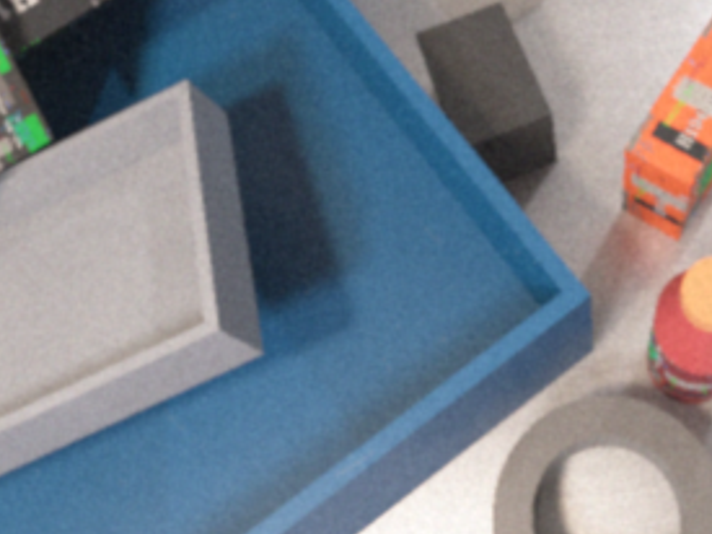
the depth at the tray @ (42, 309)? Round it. Around 54 centimeters.
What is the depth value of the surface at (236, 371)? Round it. 58 centimeters.
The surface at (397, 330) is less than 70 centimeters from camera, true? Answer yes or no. yes
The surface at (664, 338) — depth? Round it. Close to 42 centimeters.
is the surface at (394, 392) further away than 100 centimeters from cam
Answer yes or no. no
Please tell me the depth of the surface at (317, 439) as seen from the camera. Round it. 56 centimeters, roughly.
